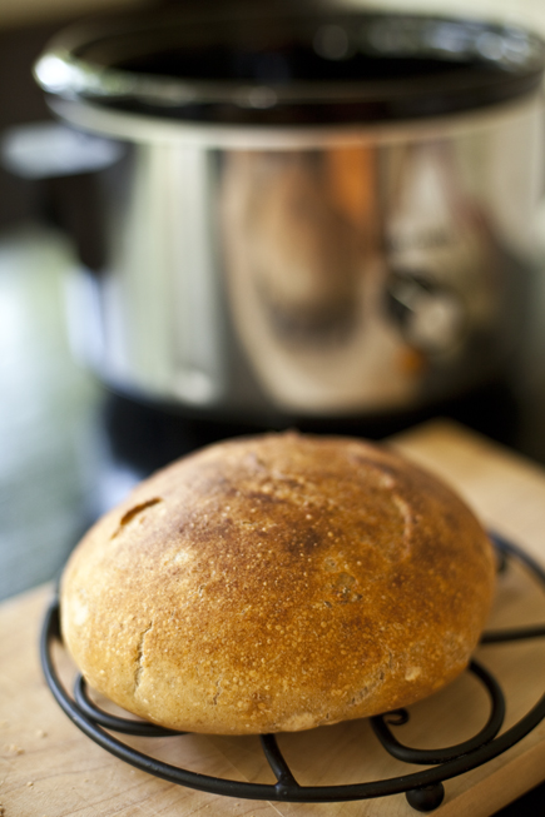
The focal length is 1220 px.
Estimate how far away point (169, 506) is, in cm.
50.4
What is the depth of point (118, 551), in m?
0.496
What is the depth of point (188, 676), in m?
0.457
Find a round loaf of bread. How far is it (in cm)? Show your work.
Position in the image: (280, 587)
Edges: (62, 613), (494, 561)
Apparent span = sqrt((494 - 62)^2 + (613 - 561)^2) = 435 px
Real span ≈ 17.0 cm
Distance from the camera = focal length * real span / apparent span = 1220 * 17.0 / 435 = 47.7 cm
